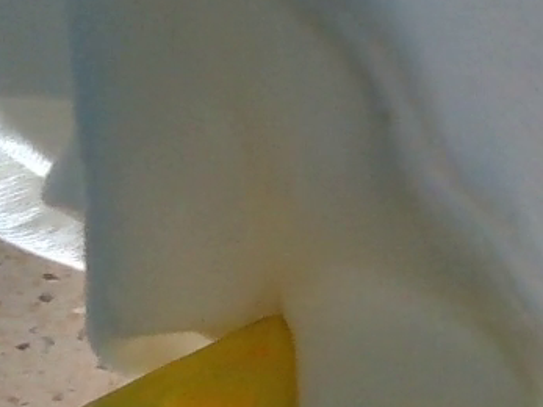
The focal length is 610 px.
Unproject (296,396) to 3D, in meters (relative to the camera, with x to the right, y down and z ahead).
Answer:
(0.003, 0.022, 0.071)

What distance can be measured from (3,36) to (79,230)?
1.44 inches

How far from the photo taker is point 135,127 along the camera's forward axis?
0.333 ft

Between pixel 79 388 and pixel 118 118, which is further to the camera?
pixel 79 388

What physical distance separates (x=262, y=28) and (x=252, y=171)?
0.02 m

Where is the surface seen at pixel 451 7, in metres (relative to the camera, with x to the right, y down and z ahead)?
(0.030, -0.033, 0.098)

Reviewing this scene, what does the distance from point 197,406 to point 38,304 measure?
0.196 ft

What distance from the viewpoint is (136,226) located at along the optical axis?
0.334ft

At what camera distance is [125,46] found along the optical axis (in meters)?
0.10

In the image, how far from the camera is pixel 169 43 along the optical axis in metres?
0.10

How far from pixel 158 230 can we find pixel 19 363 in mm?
47

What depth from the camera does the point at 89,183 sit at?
4.17 inches

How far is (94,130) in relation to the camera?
10.4 centimetres

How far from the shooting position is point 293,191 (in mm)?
92

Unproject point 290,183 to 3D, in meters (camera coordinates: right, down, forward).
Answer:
(0.003, -0.003, 0.092)

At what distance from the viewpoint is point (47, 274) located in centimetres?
12.2

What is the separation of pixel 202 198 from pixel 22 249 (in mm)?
42

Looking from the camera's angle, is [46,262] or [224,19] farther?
[46,262]

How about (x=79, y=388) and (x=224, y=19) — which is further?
(x=79, y=388)

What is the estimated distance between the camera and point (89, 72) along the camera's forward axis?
4.05 inches

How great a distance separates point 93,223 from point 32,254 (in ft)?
0.07
